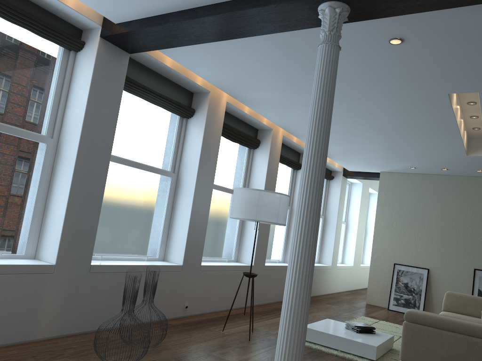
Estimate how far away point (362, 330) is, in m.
5.306
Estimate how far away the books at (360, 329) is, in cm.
531.3
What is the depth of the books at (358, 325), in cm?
534.2
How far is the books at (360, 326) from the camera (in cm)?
531.7
